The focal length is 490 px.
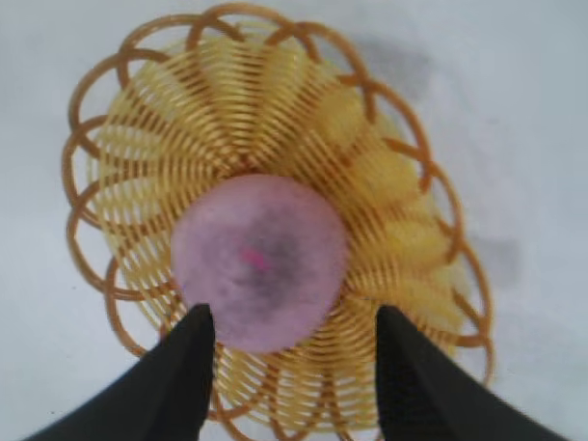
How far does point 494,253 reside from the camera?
23.2 centimetres

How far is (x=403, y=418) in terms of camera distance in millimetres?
98

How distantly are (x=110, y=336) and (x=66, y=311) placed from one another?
0.024m

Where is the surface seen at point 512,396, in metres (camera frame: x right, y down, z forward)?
(0.106, 0.085, 0.243)

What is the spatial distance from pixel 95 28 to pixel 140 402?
187mm

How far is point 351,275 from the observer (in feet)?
0.690

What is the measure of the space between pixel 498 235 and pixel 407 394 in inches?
6.17

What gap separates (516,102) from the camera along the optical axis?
21.9 centimetres

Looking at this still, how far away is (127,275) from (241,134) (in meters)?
0.074

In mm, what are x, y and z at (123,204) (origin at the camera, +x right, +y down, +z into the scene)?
(-70, -7, 204)

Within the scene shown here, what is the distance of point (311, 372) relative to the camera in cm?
21.6

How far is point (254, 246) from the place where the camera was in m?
0.183

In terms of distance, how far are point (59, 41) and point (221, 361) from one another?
0.513 ft

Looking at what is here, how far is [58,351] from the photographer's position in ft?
0.804

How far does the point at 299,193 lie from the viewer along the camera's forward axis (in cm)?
18.9

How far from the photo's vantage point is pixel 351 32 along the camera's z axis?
8.37 inches

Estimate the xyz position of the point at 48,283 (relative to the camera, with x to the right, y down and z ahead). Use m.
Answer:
(-0.117, 0.030, 0.239)

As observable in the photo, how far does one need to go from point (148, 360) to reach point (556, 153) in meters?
0.202
